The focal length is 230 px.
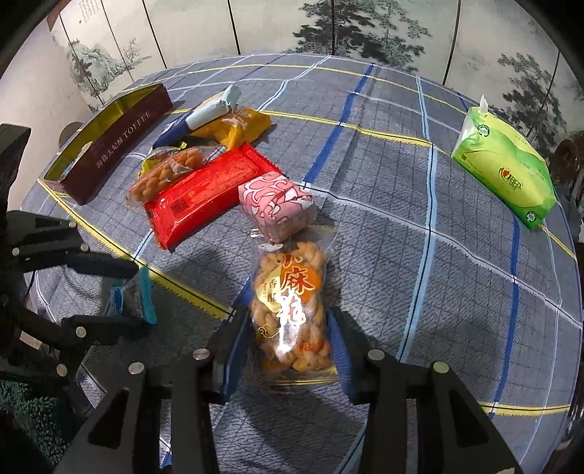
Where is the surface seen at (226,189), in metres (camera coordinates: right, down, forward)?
(-0.046, -0.048, 0.159)

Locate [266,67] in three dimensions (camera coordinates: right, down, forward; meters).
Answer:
(-0.041, -0.372, 0.335)

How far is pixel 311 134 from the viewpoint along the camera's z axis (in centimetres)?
20.3

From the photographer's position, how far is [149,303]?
11.8cm

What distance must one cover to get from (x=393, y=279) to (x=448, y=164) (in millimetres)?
141

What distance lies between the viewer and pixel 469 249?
0.441 ft

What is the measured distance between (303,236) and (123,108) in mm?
500

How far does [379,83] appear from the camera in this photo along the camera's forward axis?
0.276 meters

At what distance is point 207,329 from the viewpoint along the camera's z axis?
126 millimetres

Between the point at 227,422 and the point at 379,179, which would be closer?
the point at 227,422

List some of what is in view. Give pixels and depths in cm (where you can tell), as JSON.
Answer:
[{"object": "open maroon toffee box", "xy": [120, 142], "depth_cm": 22.7}, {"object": "pink patterned packet", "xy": [275, 204], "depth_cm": 12.7}, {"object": "green tissue pack", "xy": [507, 171]}, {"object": "flat red packet", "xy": [208, 189], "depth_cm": 16.1}, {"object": "grey-blue checked cloth", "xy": [383, 152], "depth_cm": 18.5}, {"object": "orange-yellow bag", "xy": [240, 127], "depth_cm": 18.4}]

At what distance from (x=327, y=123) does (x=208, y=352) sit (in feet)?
0.777

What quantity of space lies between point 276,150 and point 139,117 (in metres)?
0.244

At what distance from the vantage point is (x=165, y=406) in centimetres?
10.4

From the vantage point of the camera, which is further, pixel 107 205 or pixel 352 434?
pixel 107 205

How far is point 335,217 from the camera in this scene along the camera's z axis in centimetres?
15.4

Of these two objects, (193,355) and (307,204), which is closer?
(193,355)

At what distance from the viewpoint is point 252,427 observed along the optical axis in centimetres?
9.7
